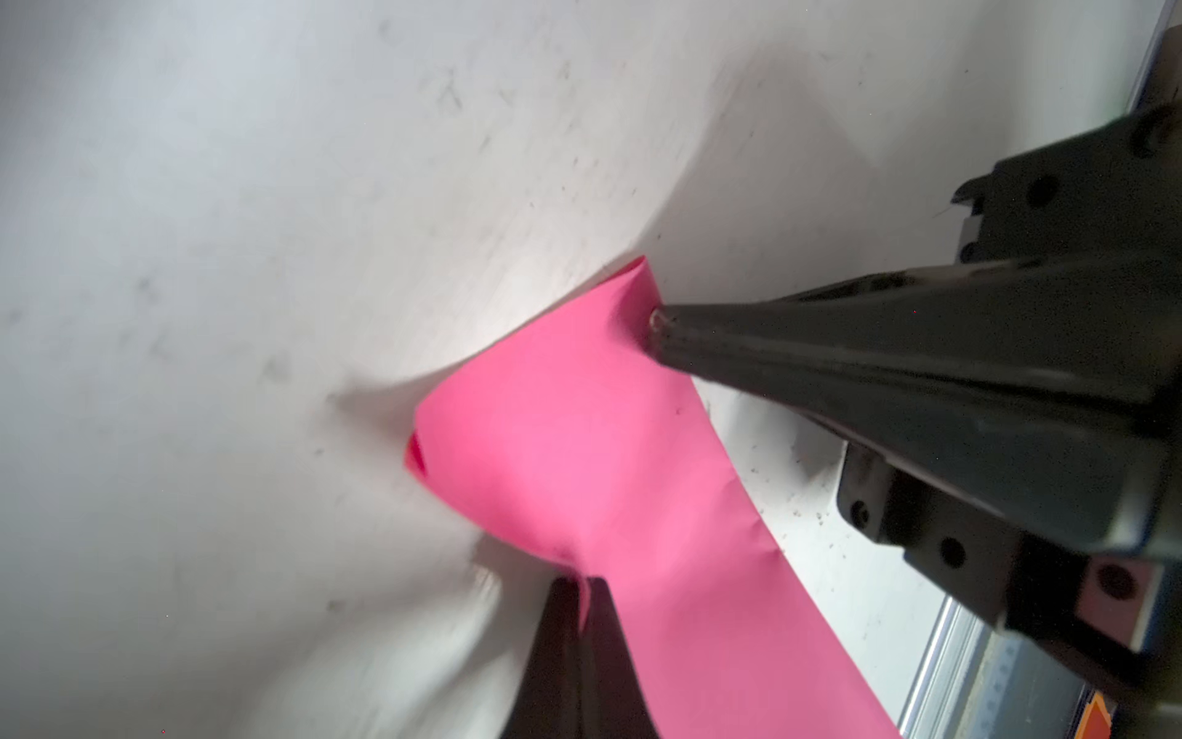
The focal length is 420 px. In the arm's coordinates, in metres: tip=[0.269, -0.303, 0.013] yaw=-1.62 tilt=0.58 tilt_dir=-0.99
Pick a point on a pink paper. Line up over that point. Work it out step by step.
Pink paper: at (564, 442)
Spot straight below the gripper: (576, 585)
Error right in the picture ≈ -0.004 m
Error up in the picture ≈ 0.034 m
Picture right, in the arm's axes = (cos(yaw), sin(yaw)) = (cos(-1.62), sin(-1.62)) = (-0.049, -0.999)
Picture up, in the arm's axes = (-sin(yaw), cos(yaw)) = (0.999, -0.049)
Move = error right · picture right + error up · picture up = -0.004 · (-0.049, -0.999) + 0.034 · (0.999, -0.049) = (0.034, 0.002) m
Goal = tip + move = (0.269, -0.303) + (0.034, 0.002) = (0.303, -0.301) m
Length of the move = √(0.034² + 0.002²) = 0.034 m
Lined up already (within 0.02 m)? 0.034 ≥ 0.02, so no
